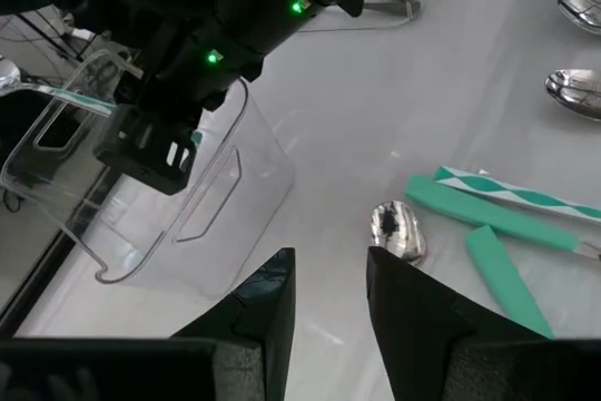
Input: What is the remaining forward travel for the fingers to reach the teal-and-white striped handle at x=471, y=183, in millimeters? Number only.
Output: 148
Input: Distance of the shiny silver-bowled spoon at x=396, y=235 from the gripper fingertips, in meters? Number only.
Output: 0.165
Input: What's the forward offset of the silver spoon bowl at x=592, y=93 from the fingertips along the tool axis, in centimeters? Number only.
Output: 15.6
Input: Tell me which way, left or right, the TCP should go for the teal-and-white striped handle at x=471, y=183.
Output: right
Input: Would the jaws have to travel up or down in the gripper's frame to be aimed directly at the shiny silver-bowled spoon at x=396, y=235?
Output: down
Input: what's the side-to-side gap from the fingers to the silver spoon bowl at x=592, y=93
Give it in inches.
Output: right by 7.5
